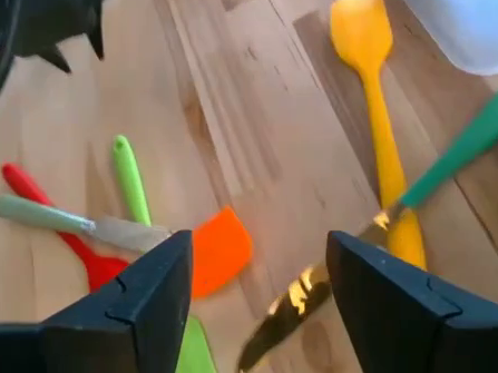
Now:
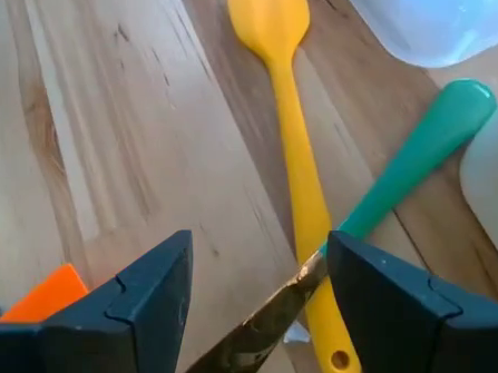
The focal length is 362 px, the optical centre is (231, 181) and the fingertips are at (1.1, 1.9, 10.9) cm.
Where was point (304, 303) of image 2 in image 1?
[385, 233]
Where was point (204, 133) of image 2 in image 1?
[314, 124]
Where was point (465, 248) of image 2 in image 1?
out of view
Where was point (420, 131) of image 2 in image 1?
[474, 125]
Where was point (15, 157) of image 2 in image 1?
[179, 141]
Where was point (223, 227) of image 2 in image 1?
[328, 186]
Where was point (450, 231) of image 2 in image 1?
[496, 192]
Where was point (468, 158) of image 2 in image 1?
out of view
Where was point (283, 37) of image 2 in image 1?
[372, 55]
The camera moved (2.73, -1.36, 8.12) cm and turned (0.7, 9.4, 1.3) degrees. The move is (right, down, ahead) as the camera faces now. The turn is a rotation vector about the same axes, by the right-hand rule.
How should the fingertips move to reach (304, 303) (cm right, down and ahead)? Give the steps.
Match in image 1: (385, 233)
Lens distortion: small
Without the rotation = (385, 233) rotated by (-0.7, -9.4, -1.3) degrees = (320, 232)
Parallax in y = 232 - 303 = -71 px
Pixels from centre = 232 - 181 = 51 px
Depth = (focal length · move down - pixels from centre · move ahead) / parallax = (362 · (-1.36) - 51 · 8.12) / (-71) = (-492.32 - 414.12) / (-71) = -906.44 / (-71) = 12.8 cm
Right of the camera = (x - centre x) · depth / focal length = (304 - 231) · 12.8 / 362 = 2.6 cm
Down from the camera = (y - centre y) · depth / focal length = (303 - 181) · 12.8 / 362 = 4.3 cm
Offset = (right, down, depth) - fingertips = (2.6, 4.3, 12.8) - (1.1, 1.9, 10.9) = (1.5, 2.4, 1.9) cm
Between the fingers? no
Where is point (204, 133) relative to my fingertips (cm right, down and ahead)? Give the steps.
Match in image 1: (314, 124)
Lens distortion: small
Without the rotation = (314, 124) rotated by (-0.7, -9.4, -1.3) degrees = (252, 129)
Parallax in x = 252 - 204 = 48 px
Pixels from centre = 252 - 231 = 21 px
Depth = (focal length · move right - pixels from centre · move ahead) / parallax = (362 · 2.73 - 21 · 8.12) / 48 = (988.26 - 170.52) / 48 = 817.74 / 48 = 17.0 cm
Right of the camera = (x - centre x) · depth / focal length = (204 - 231) · 17.0 / 362 = -1.3 cm
Down from the camera = (y - centre y) · depth / focal length = (133 - 181) · 17.0 / 362 = -2.3 cm
Offset = (right, down, depth) - fingertips = (-1.3, -2.3, 17.0) - (1.1, 1.9, 10.9) = (-2.4, -4.2, 6.1) cm
Between the fingers? no
